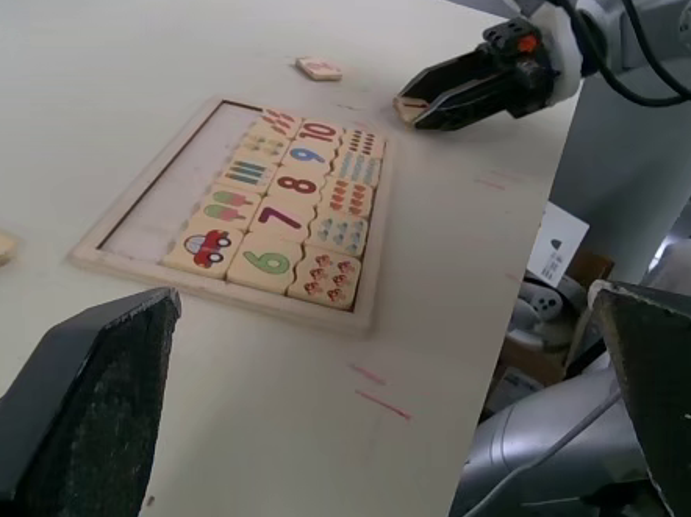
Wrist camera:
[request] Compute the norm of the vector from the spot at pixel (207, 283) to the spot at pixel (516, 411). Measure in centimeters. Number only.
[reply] 35.6
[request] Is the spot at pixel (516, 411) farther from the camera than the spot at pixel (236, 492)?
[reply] Yes
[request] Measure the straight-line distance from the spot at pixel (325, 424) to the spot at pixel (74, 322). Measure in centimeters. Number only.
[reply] 15.1
